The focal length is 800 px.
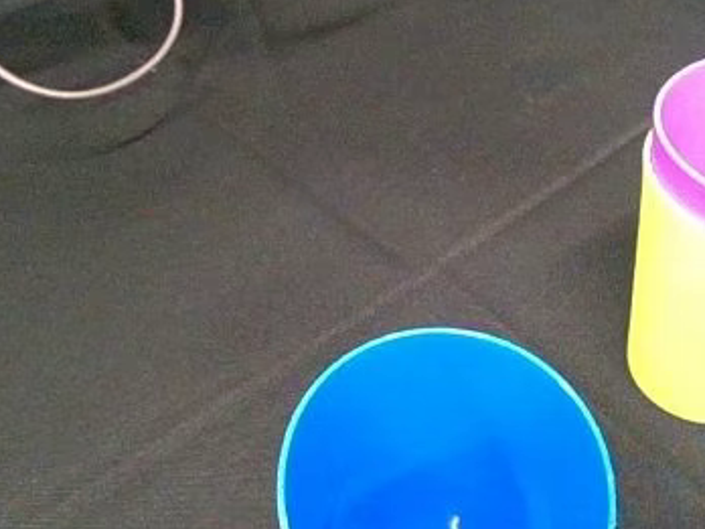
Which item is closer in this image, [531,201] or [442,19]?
[531,201]

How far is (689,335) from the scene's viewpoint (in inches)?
8.00

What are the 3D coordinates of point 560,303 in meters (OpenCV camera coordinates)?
(0.071, 0.013, 0.270)

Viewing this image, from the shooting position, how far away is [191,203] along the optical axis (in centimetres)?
31.7

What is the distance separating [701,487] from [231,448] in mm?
137

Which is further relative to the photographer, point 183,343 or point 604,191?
point 604,191

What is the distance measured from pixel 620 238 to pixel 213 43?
0.221 meters

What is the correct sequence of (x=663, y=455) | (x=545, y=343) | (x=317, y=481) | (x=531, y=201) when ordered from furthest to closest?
(x=531, y=201), (x=545, y=343), (x=663, y=455), (x=317, y=481)

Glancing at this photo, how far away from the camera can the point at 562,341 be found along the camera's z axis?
258mm

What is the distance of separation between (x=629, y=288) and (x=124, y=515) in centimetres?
17.8

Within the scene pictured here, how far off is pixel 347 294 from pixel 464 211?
0.059 meters

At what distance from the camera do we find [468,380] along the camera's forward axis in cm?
16.8

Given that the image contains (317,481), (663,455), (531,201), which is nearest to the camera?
(317,481)

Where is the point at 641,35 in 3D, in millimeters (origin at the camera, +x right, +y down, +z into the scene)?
(138, -109, 376)

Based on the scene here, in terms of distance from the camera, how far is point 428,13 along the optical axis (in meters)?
0.402

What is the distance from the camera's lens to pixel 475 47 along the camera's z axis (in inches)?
14.92

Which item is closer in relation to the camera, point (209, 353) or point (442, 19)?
point (209, 353)

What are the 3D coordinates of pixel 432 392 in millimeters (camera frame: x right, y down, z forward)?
(17, 28, 171)

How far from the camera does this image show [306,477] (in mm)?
163

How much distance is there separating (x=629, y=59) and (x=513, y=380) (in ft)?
0.823

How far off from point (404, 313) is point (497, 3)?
208 mm

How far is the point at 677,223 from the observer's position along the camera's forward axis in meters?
0.183

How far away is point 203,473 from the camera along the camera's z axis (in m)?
0.236
